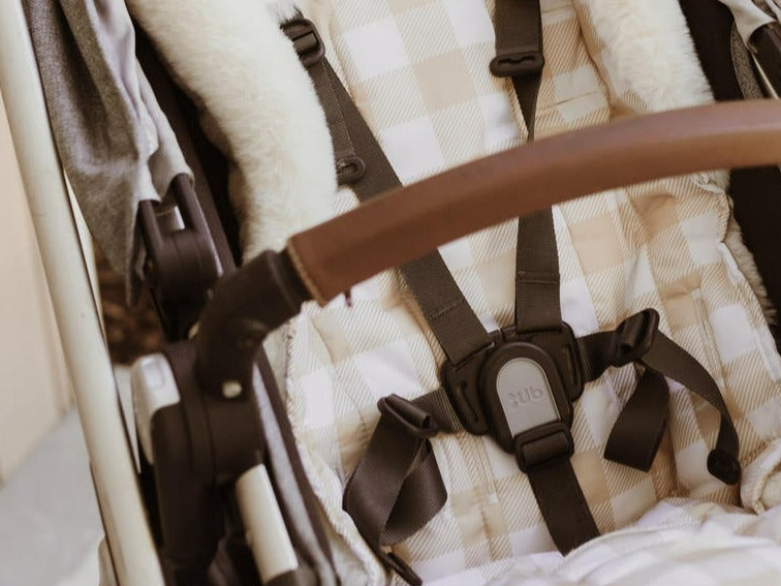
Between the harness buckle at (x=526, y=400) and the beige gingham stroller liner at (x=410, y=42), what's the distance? It's about 0.25 metres.
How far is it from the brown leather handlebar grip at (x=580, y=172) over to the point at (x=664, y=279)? roughly 0.36 metres
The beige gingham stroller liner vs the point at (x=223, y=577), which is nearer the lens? The point at (x=223, y=577) is closer to the camera.
